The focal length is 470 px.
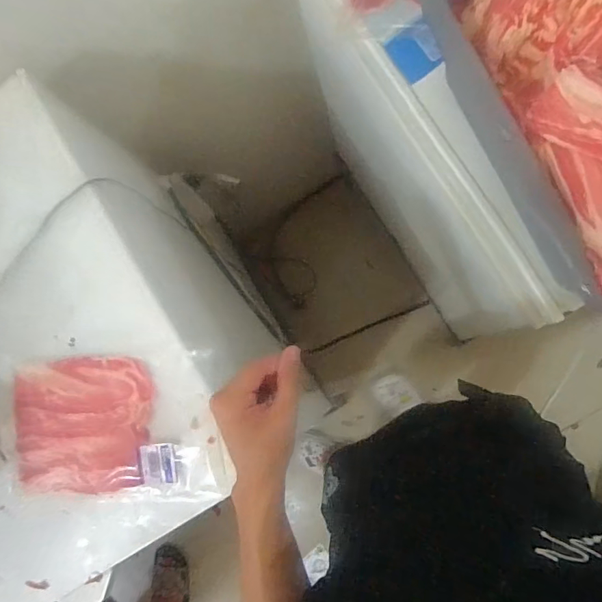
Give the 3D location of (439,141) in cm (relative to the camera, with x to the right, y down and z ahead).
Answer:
(17.1, -19.4, 59.4)

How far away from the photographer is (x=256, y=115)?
1.331 metres

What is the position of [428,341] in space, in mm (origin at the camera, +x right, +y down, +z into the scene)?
(436, 143, 1588)

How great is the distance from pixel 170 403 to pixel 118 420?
2.98 inches

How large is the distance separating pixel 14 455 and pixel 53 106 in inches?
19.66

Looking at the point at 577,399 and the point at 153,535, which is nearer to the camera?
the point at 153,535

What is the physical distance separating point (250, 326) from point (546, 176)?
728 millimetres

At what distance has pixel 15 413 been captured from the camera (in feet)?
2.092

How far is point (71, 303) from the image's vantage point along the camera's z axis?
0.660 metres

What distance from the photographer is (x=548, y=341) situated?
149.8 centimetres

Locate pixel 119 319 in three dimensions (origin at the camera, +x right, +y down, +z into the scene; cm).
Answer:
(-24.2, 2.7, 63.7)

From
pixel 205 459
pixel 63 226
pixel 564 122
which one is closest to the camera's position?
pixel 564 122

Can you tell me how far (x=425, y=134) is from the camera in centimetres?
60.4

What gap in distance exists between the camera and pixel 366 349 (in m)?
1.654

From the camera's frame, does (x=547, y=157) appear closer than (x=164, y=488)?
Yes

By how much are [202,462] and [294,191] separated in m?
1.143

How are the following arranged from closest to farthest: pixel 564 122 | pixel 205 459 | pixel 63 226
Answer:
pixel 564 122, pixel 205 459, pixel 63 226

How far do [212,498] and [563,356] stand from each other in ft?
4.282

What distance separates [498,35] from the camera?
0.455 m

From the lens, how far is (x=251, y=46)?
120.6cm

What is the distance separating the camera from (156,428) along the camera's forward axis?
0.606 meters

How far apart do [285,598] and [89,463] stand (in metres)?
0.326

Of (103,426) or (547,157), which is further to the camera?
(103,426)
